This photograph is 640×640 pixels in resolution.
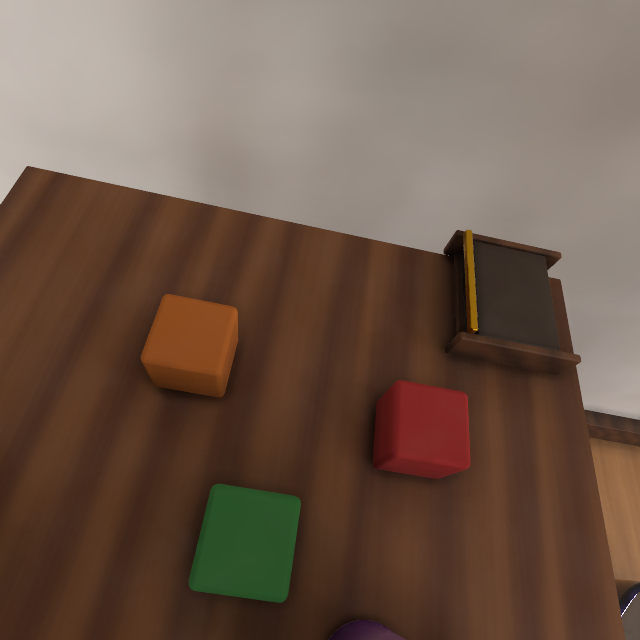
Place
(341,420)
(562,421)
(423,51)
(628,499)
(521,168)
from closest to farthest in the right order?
(341,420), (562,421), (423,51), (521,168), (628,499)

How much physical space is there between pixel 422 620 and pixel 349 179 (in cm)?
48.3

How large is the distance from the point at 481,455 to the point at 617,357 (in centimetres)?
76.2

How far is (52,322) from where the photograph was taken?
30.6 centimetres

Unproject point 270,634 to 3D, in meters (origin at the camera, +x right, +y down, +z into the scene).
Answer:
(-0.028, 0.180, 0.241)

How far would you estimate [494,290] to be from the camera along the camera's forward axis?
351mm

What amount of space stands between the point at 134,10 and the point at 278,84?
0.15 m

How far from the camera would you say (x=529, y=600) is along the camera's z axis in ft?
0.89

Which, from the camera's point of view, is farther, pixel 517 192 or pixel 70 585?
pixel 517 192

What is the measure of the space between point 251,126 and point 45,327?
0.34 meters

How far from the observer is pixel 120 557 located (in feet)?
0.81

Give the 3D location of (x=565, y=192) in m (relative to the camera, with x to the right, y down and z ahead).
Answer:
(0.313, -0.163, 0.538)

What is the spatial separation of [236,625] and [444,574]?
13.1cm

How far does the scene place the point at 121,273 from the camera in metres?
0.33

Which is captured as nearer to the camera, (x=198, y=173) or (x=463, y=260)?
(x=463, y=260)

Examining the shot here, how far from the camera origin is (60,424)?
27.5 centimetres

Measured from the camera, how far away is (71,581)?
23.8 cm

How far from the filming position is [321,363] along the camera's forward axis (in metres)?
0.33

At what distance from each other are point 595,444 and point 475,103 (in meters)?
1.15

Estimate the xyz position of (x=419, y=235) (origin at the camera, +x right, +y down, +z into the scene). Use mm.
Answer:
(151, -128, 642)

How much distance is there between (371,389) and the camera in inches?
12.67

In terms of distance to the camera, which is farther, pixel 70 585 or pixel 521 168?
pixel 521 168

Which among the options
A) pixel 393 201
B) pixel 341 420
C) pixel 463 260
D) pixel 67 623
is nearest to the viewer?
pixel 67 623
